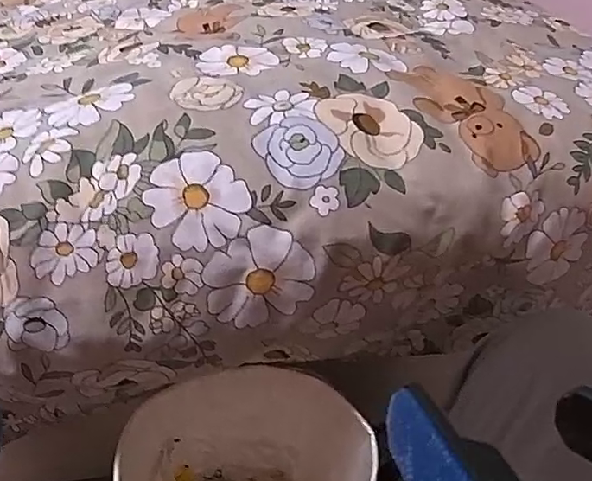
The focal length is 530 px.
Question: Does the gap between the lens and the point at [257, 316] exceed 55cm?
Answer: no

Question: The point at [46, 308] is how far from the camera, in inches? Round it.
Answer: roughly 14in

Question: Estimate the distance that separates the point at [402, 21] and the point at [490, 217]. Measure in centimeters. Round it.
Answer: roughly 36cm

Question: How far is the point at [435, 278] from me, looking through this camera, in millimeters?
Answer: roughly 437mm

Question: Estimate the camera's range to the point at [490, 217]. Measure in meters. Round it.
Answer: roughly 0.42m

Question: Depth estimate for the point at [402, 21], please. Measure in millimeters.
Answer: roughly 653mm

